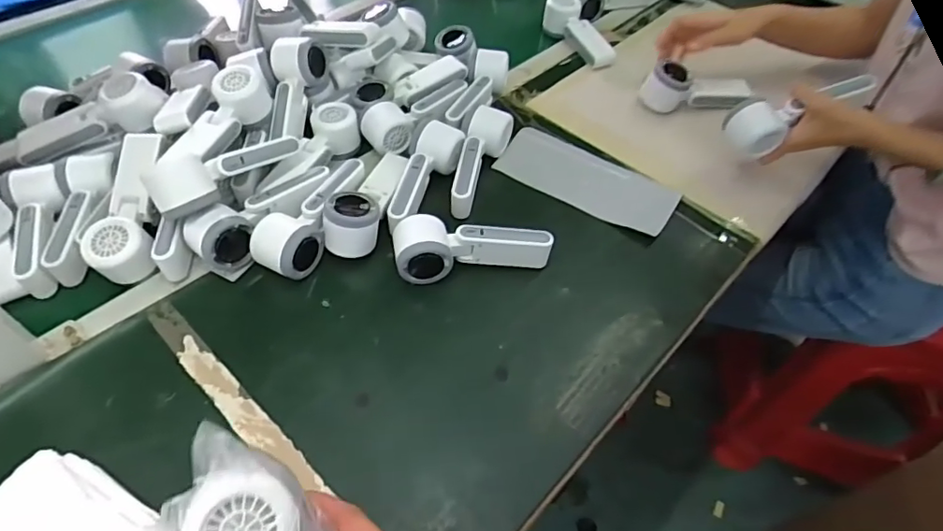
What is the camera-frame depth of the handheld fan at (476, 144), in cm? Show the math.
Edges: (497, 109), (461, 219)
Physical size across the view ≈ 14.3 cm
Size in the image = √((497 - 461)² + (219 - 109)²) = 116 px
Focal length ≈ 540 px
Depth = focal length × physical size / size in the image = 540 × 14.3 / 116 = 66.6 cm
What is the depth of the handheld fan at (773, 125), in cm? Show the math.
Edges: (738, 154), (869, 74)
Physical size across the view ≈ 18.5 cm
Size in the image = √((869 - 738)² + (154 - 74)²) = 153 px
Depth = focal length × physical size / size in the image = 540 × 18.5 / 153 = 65.3 cm
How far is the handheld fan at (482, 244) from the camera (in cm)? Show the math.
Edges: (393, 248), (551, 248)
Physical size across the view ≈ 17.1 cm
Size in the image = 551 - 393 = 158 px
Depth = focal length × physical size / size in the image = 540 × 17.1 / 158 = 58.4 cm
